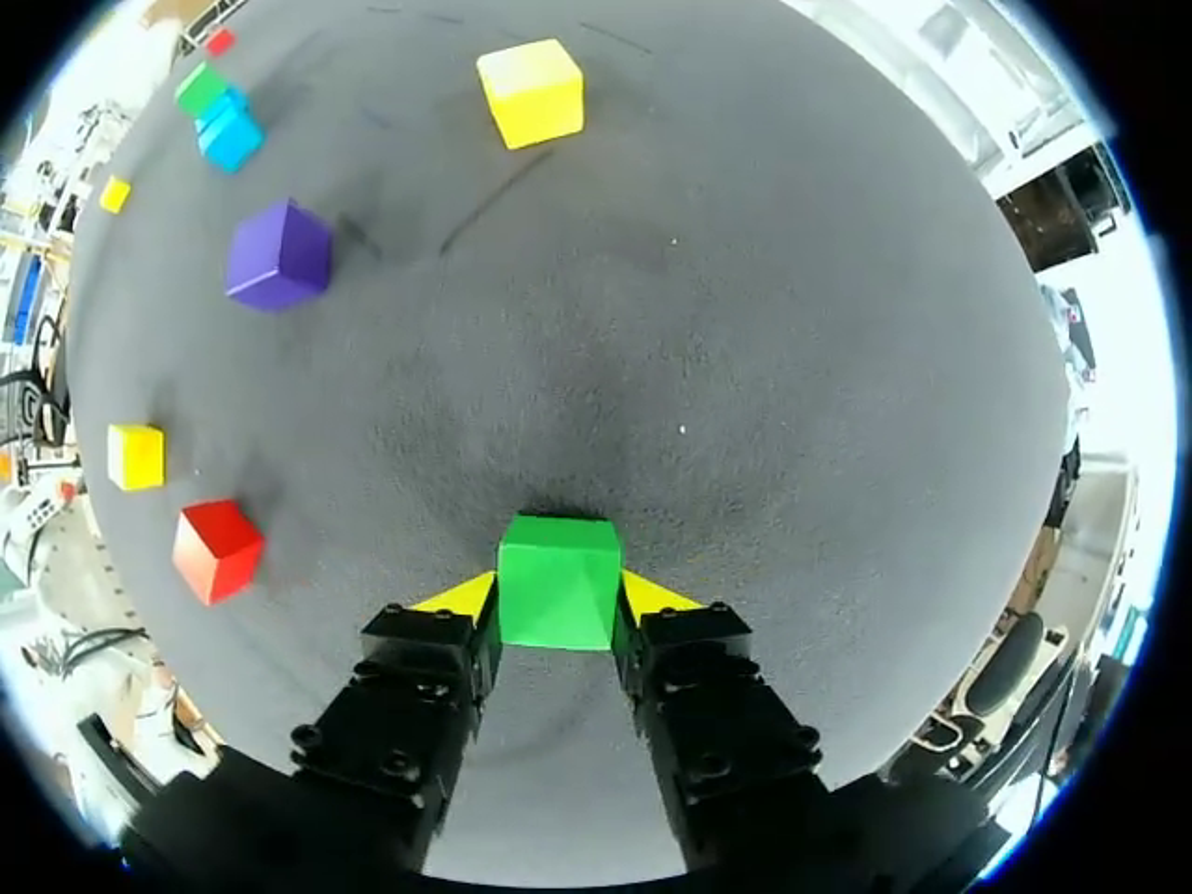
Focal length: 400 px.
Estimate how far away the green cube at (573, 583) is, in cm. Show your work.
Physical span ≈ 3.0 cm
Opposite edges: (495, 578), (620, 587)
Span in the image = √((620 - 495)² + (587 - 578)²) = 125 px
Distance = focal length · physical span / span in the image = 400 · 3.0 / 125 = 9.6 cm
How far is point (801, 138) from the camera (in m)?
0.12
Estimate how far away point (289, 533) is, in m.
0.13
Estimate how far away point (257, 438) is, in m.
0.13
